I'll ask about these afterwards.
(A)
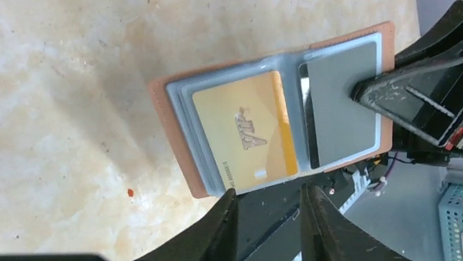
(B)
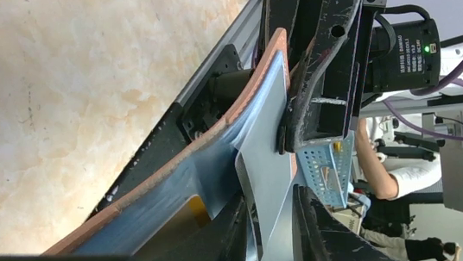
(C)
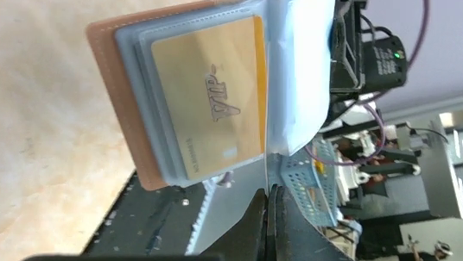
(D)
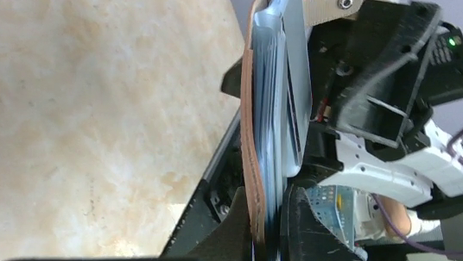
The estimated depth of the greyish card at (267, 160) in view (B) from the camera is 15.9 centimetres.
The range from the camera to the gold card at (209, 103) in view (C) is 18.9 centimetres.
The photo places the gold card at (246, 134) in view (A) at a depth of 24.3 centimetres.
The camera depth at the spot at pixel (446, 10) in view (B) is 64.4 centimetres.
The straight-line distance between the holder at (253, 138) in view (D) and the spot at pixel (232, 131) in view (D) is 45.8 centimetres.
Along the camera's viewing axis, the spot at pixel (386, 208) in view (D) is 136.1 centimetres out.
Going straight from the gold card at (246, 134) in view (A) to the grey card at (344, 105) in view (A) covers 6.9 centimetres.
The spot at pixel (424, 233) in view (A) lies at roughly 72.3 centimetres from the camera.
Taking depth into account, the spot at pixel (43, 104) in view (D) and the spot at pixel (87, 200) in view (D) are 7.9 centimetres apart.
